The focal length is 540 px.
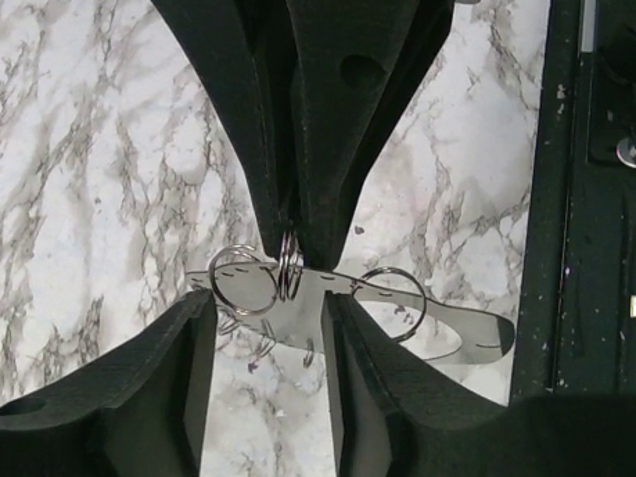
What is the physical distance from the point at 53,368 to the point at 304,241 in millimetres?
455

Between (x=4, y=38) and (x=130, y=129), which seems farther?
(x=4, y=38)

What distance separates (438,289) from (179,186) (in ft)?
0.888

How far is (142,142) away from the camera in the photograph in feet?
1.864

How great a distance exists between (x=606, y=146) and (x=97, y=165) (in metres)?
0.491

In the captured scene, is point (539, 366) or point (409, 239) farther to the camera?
point (409, 239)

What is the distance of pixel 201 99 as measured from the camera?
570mm

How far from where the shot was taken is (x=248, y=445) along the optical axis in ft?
1.475

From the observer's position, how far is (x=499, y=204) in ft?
1.549

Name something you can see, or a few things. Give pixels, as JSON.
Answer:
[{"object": "thin flat silvery strip", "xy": [456, 334]}]

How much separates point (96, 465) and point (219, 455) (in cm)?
42.6

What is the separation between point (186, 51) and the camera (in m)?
0.103

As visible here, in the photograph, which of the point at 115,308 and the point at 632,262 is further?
the point at 115,308

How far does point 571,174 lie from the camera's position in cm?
47.0

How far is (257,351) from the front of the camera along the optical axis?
474mm

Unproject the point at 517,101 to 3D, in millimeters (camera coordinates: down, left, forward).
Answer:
(-124, -181, 498)

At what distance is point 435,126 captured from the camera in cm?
50.6

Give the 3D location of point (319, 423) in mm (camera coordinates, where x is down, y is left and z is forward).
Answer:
(151, -1, 444)
